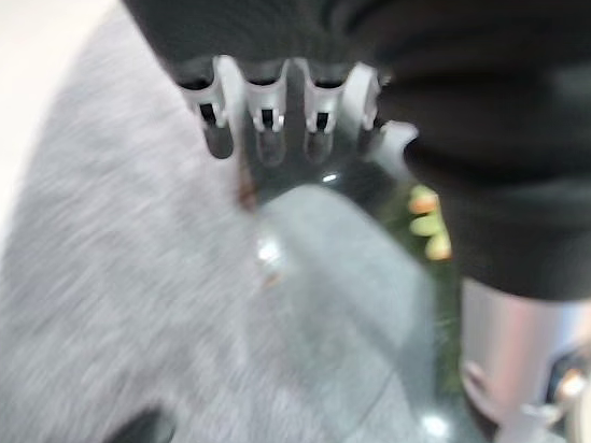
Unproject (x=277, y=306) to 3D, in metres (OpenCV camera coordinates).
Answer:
(-0.036, 0.173, 0.676)

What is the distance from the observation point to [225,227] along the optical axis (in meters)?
0.71

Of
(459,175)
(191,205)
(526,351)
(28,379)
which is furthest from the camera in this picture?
(191,205)

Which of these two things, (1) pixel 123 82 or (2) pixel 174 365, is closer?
(2) pixel 174 365

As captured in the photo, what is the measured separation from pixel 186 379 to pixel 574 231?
61.9 cm

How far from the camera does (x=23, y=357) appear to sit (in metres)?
0.52

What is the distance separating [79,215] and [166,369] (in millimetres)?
332

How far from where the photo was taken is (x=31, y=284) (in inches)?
22.45

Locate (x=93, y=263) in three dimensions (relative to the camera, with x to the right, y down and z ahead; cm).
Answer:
(-36.6, 7.7, 61.1)

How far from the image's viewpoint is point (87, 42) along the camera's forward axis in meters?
0.81

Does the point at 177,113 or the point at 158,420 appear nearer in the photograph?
the point at 158,420

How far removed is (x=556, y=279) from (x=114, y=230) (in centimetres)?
69.5

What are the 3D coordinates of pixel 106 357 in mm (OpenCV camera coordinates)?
(-314, 226, 554)

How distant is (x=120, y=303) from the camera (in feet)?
1.95

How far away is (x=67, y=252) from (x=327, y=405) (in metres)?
0.55

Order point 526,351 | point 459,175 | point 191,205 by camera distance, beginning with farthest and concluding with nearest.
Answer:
1. point 191,205
2. point 526,351
3. point 459,175

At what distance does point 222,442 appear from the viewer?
54.4 cm

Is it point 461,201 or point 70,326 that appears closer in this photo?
point 461,201

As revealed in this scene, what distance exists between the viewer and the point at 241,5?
76mm

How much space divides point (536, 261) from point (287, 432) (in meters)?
0.61

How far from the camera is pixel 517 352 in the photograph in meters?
0.16

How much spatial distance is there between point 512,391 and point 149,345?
55.9 cm

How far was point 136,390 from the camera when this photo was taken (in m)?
0.54
